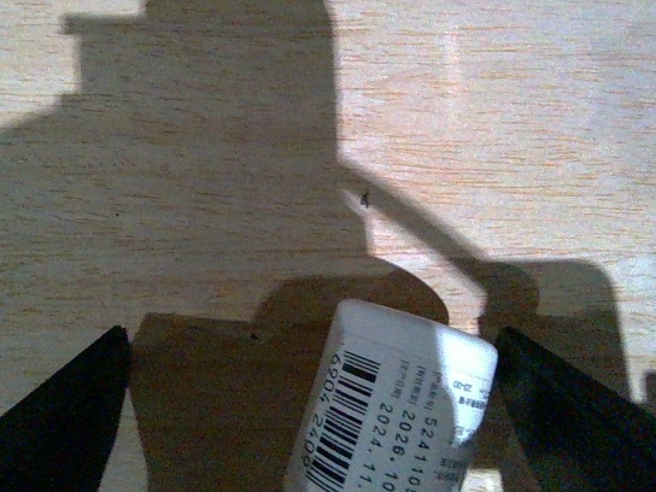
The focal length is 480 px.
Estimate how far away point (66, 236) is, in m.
0.11
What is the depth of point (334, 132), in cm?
10.9
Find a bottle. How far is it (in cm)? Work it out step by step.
Location: (384, 449)
Opposite edges: (308, 407), (471, 453)
Span in the image = √((471 - 308)² + (453 - 407)²) = 169 px
True span ≈ 2.9 cm
Depth = focal length × true span / span in the image = 480 × 2.9 / 169 = 8.2 cm
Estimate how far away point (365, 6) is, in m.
0.11
